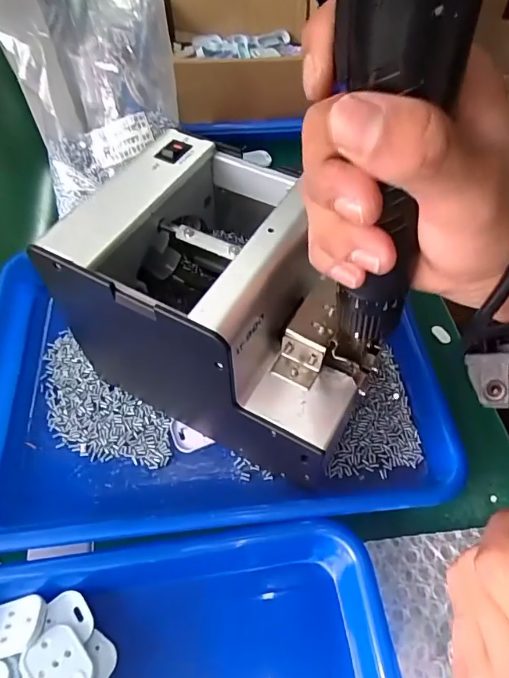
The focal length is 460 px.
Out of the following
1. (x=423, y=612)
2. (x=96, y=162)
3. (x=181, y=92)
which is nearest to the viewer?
(x=423, y=612)

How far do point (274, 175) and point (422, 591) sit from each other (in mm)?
264

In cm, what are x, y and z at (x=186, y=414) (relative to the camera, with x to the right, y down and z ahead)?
(-4.8, 5.3, 32.6)

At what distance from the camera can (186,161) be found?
0.906ft

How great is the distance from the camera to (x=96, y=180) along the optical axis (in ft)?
1.299

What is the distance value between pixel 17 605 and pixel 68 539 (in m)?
0.044

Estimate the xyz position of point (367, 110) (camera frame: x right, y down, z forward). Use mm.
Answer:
(34, -69, 140)

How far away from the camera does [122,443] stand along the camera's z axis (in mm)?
330

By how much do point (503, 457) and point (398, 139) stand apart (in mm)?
276

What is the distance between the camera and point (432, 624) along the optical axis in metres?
0.271

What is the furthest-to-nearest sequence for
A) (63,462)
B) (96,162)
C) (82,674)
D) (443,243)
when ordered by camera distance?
(96,162) > (63,462) > (82,674) > (443,243)

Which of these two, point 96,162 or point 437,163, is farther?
point 96,162

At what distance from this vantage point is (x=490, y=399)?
23.6 centimetres

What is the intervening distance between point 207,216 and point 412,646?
11.42 inches

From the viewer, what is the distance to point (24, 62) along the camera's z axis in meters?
0.356

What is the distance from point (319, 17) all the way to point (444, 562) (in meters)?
0.293

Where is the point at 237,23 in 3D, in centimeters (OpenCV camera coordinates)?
(-2.3, -42.1, 61.9)

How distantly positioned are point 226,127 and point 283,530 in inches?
16.15

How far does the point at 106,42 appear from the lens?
14.55 inches

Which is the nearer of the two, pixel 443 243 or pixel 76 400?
pixel 443 243

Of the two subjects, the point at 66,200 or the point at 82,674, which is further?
the point at 66,200

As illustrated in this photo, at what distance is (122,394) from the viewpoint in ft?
1.149

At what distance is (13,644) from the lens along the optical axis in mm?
250
